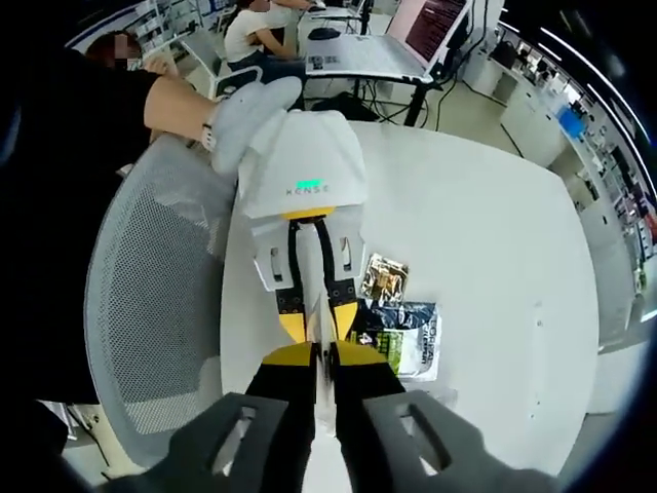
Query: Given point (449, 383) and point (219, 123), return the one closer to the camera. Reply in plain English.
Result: That's point (219, 123).
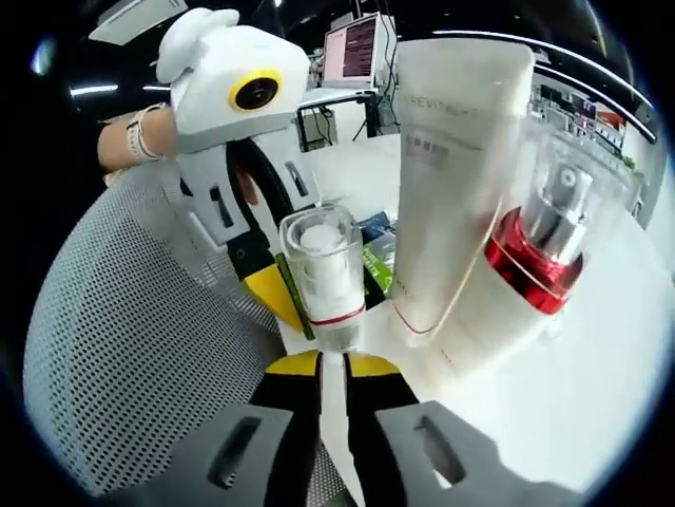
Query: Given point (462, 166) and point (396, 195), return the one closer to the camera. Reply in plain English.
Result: That's point (462, 166).
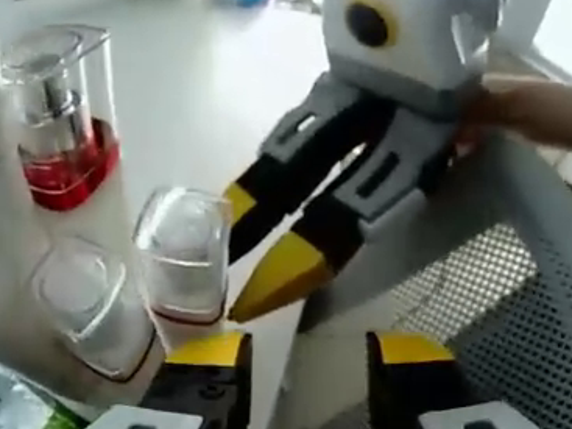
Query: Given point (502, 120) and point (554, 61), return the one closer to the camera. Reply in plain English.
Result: That's point (502, 120).
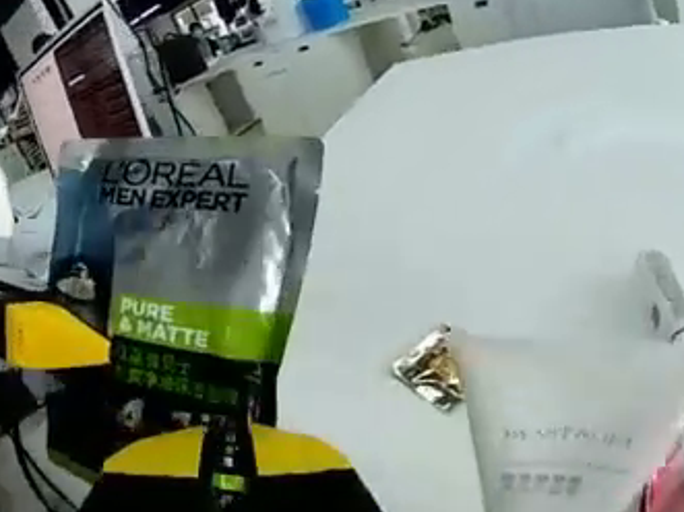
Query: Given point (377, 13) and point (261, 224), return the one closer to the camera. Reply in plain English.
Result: That's point (261, 224).
